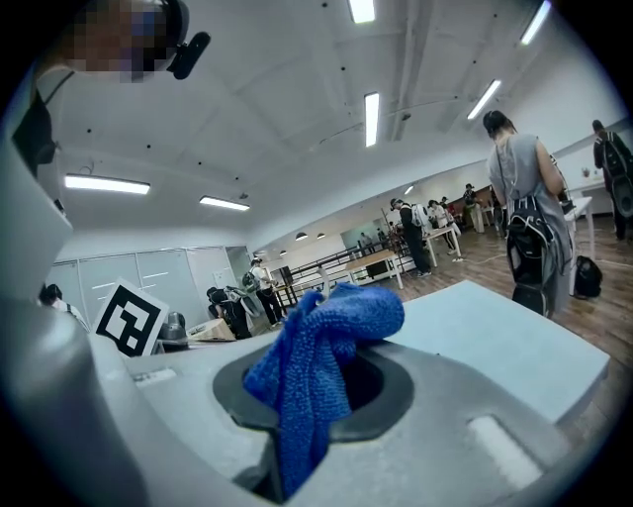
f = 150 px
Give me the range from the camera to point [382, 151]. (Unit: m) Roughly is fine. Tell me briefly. Estimated at 3.3 meters.
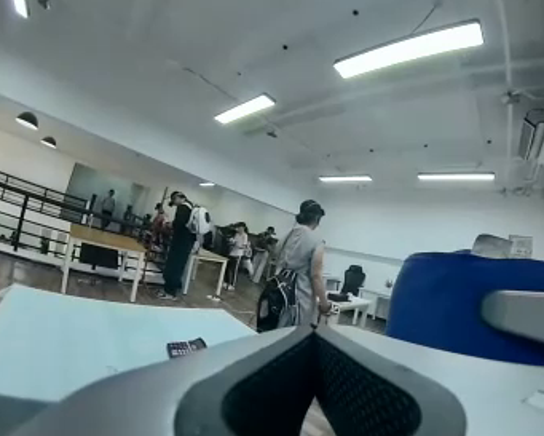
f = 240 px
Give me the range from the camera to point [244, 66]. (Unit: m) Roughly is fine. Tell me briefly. Estimated at 3.1 meters.
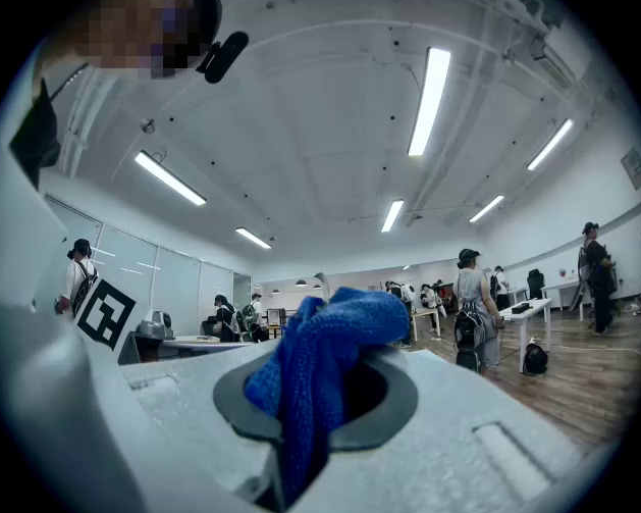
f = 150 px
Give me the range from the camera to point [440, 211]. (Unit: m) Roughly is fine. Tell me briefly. Estimated at 3.7 meters.
